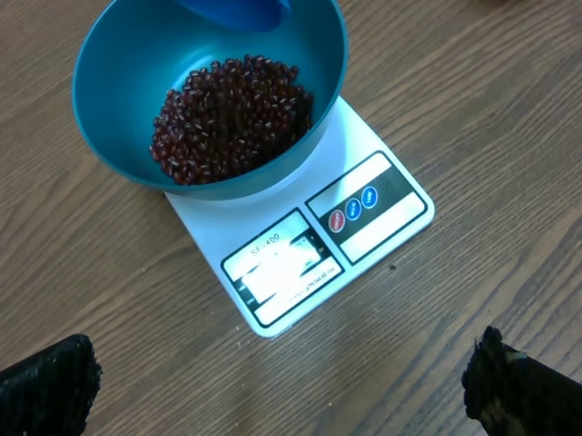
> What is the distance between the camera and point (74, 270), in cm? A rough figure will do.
Close to 31 cm.
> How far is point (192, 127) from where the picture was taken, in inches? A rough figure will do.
It's about 11 in away.
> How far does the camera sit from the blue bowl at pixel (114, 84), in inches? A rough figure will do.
Approximately 10 in.
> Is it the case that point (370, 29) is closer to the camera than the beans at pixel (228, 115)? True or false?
False.
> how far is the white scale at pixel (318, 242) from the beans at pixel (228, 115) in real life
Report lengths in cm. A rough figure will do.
It comes to 11 cm.
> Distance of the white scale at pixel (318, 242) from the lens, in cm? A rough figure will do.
It's roughly 27 cm from the lens.
